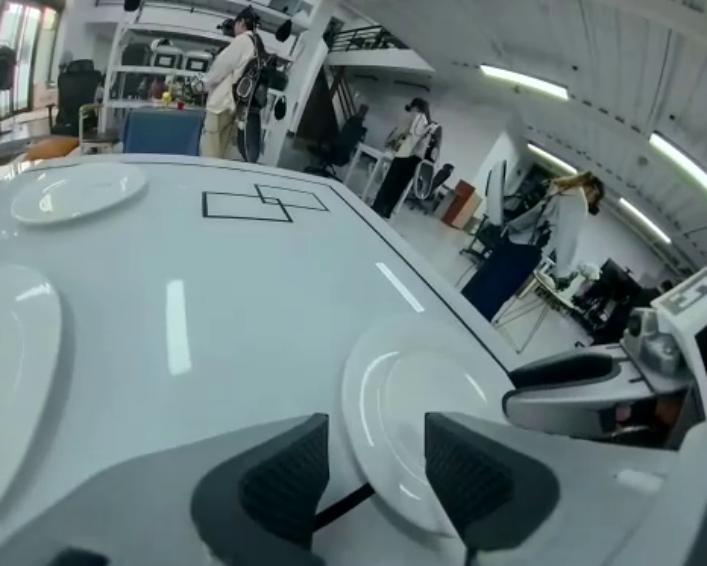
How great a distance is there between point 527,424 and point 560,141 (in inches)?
234.96

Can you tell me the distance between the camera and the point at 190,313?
126 mm

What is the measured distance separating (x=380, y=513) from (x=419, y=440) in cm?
4.8

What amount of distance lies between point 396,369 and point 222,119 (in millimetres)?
2158

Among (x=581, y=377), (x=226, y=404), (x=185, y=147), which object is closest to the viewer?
(x=226, y=404)

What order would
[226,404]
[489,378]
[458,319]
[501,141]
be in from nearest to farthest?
[226,404], [489,378], [458,319], [501,141]

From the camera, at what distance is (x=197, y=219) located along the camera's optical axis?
20.1cm

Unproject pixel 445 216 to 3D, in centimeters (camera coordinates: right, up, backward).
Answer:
(203.5, 153.6, -483.6)

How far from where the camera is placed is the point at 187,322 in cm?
12.1

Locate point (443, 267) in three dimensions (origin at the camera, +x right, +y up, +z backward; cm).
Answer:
(112.0, 20.2, -272.2)

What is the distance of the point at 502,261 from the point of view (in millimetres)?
1406

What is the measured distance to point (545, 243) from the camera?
116.5cm

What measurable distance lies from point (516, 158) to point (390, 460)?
6.51 meters

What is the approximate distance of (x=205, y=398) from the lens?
0.09 m

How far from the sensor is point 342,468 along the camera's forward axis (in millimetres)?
93

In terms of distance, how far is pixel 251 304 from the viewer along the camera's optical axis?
151 mm

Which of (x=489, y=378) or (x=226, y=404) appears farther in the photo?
(x=489, y=378)

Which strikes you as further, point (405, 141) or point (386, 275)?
point (405, 141)

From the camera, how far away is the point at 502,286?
1.43 m

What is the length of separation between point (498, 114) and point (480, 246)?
2911 mm

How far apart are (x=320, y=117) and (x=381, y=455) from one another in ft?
23.47

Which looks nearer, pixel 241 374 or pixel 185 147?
pixel 241 374

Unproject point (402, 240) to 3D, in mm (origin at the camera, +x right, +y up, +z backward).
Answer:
(77, 68, -356)
